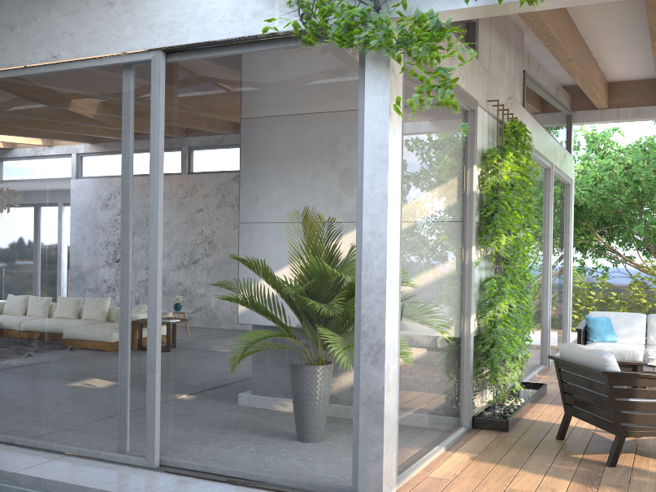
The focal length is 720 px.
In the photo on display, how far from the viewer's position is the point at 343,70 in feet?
14.0

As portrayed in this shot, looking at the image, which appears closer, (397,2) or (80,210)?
(397,2)

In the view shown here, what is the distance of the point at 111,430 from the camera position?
15.9 feet

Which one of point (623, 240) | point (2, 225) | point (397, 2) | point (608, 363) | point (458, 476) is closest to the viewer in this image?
point (397, 2)

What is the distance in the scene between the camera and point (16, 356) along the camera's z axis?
17.2ft

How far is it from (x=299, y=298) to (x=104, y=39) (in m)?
2.25

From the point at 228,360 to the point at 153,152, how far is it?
1.44m

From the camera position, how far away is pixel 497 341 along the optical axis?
5.90m

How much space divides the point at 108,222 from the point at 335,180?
1672mm

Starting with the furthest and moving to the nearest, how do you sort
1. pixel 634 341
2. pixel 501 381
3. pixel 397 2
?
pixel 634 341
pixel 501 381
pixel 397 2

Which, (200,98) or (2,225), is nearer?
(200,98)

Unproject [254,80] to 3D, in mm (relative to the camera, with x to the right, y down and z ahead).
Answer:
(-460, -1027, 4522)

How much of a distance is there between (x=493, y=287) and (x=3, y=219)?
386 centimetres

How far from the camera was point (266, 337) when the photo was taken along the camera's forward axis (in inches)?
175

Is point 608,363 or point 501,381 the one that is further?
point 501,381

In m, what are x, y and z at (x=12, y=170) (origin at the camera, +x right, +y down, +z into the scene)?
(-2.30, -0.55, 5.31)

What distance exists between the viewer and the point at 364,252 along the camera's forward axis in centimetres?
407

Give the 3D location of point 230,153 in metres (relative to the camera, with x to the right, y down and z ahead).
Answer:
(-0.62, -0.59, 4.59)

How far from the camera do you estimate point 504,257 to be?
6236 mm

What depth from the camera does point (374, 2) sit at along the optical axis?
3.96 m

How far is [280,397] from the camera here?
4.39m

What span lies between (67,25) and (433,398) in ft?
11.9

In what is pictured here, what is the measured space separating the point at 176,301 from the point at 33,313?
1.21 meters
